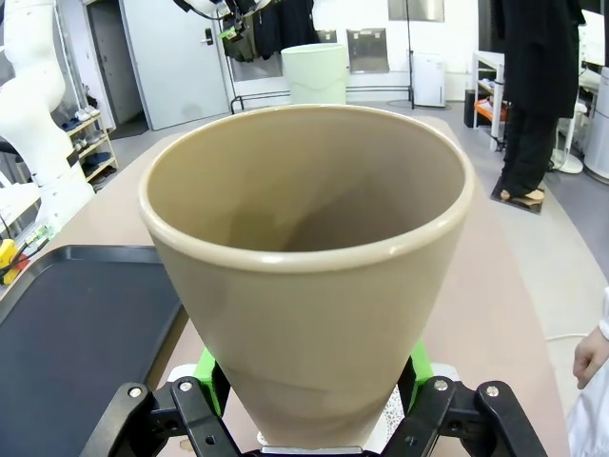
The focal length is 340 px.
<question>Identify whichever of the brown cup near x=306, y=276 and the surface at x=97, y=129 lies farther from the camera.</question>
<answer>The surface at x=97, y=129, I'd say.</answer>
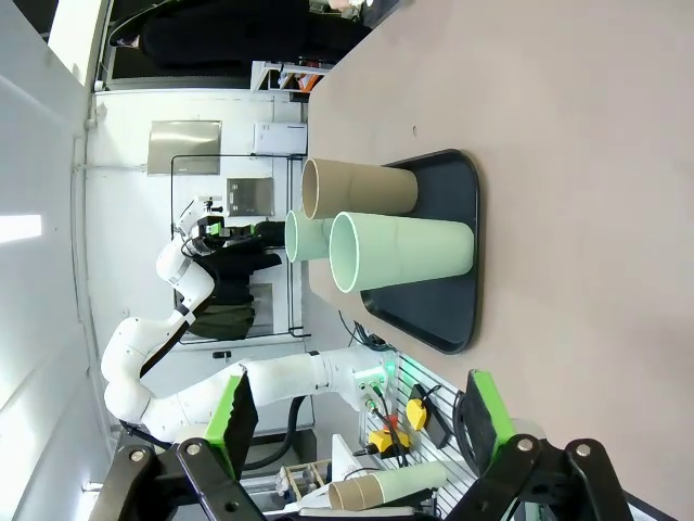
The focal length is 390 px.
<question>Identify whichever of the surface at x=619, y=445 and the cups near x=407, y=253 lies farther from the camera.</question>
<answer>The cups near x=407, y=253, I'd say.</answer>
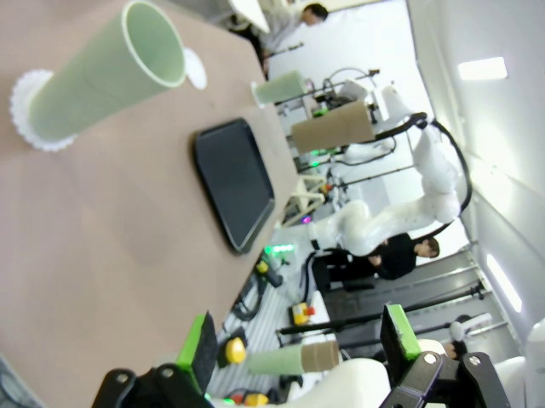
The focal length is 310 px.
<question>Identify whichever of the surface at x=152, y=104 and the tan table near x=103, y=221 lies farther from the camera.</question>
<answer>The surface at x=152, y=104, I'd say.</answer>
